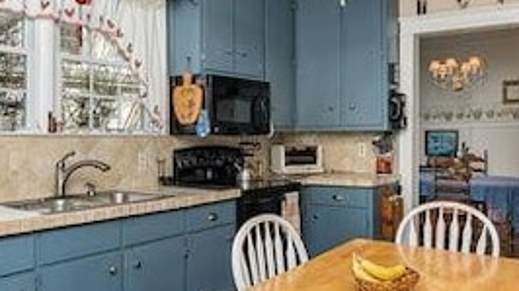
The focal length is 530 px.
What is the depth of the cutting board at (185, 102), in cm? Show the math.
Edges: (187, 71), (187, 126)
Real size ≈ 36.8 cm
Size in the image = 126 - 71 = 55 px
Depth = focal length · real size / size in the image = 530 · 36.8 / 55 = 354.6 cm
